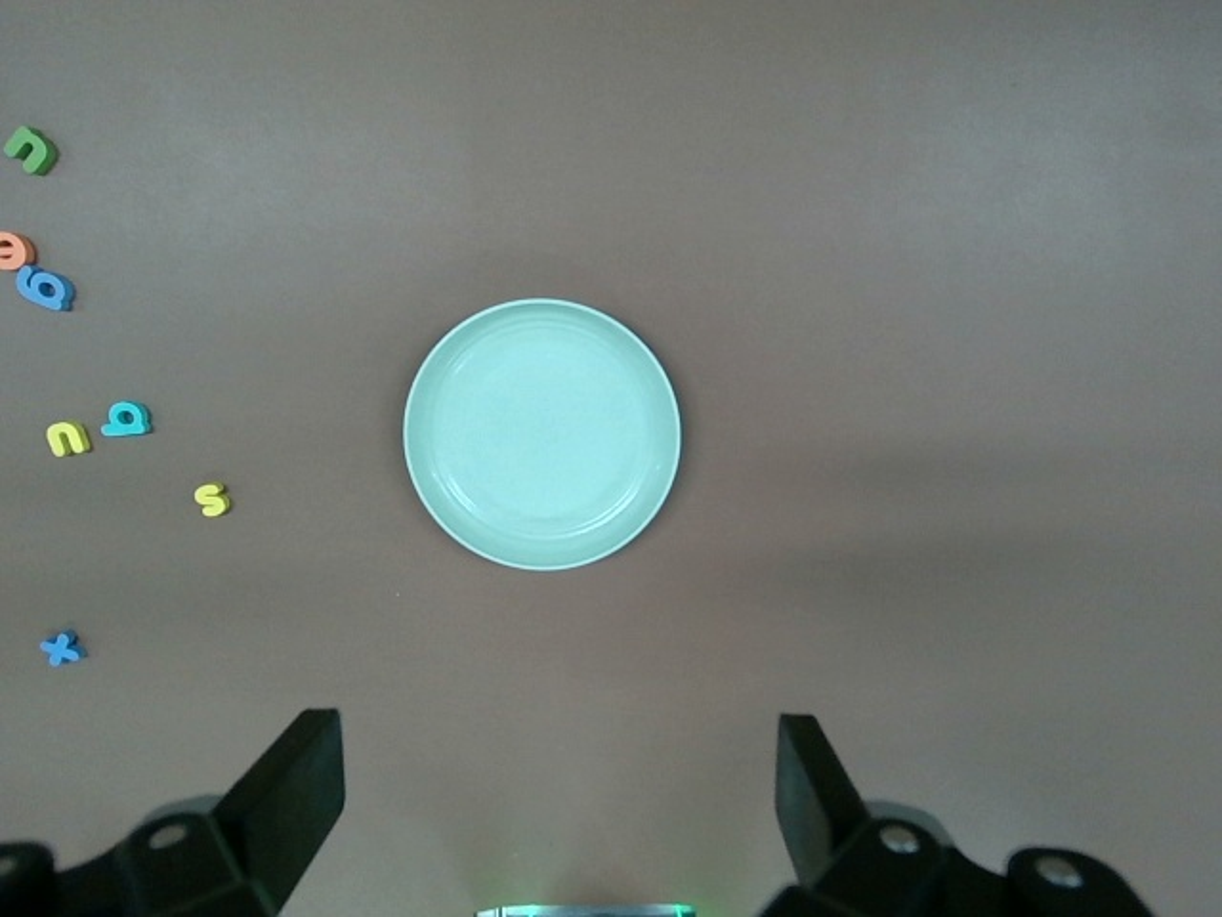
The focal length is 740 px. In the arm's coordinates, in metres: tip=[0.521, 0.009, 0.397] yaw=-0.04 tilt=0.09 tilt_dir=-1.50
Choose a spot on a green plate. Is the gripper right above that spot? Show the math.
Green plate: pixel (543, 434)
Going straight down, the gripper lands at: (590, 433)
Gap right in the image ~ -0.035 m
Gap up in the image ~ 0.000 m
Image right, in the arm's axes = (cos(yaw), sin(yaw)) = (cos(-0.04), sin(-0.04)) = (0.999, -0.040)
Image up, in the arm's axes = (-sin(yaw), cos(yaw)) = (0.040, 0.999)
Move = gap right * image right + gap up * image up = -0.035 * (0.999, -0.040) + 0.000 * (0.040, 0.999) = (-0.035, 0.001) m
Goal = tip + move = (0.521, 0.009) + (-0.035, 0.001) = (0.486, 0.010) m
Length of the move = sqrt((-0.035)**2 + 0.001**2) = 0.035 m
Lined up (within 0.02 m)? 0.035 >= 0.02, so no
